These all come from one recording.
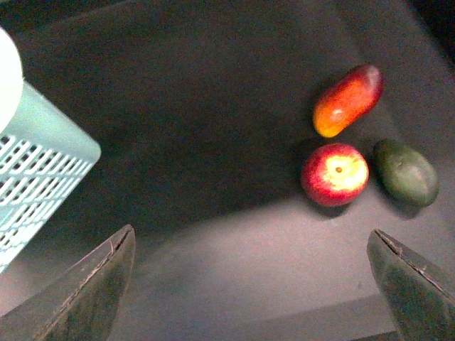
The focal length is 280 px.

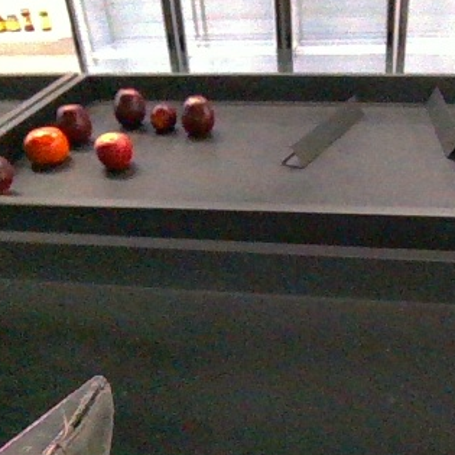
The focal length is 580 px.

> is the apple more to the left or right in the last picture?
Left
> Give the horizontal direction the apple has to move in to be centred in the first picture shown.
Left
